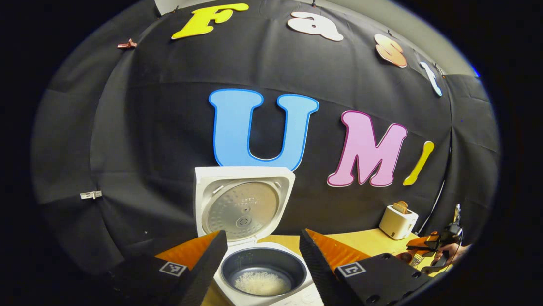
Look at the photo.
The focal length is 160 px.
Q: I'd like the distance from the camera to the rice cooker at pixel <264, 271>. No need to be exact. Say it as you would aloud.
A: Thirty-five centimetres
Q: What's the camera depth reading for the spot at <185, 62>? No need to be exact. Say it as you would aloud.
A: Forty centimetres
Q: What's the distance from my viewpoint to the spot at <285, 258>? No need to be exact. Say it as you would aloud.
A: Thirty-three centimetres
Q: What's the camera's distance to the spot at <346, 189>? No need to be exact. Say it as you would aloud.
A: Fifty-six centimetres
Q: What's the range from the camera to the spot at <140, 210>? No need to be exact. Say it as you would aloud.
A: Forty-five centimetres
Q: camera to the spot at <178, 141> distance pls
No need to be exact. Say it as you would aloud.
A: Forty-six centimetres
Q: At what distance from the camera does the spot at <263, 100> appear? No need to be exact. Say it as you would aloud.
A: Forty-five centimetres
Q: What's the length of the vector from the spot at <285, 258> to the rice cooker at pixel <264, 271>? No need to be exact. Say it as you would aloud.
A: Ten centimetres
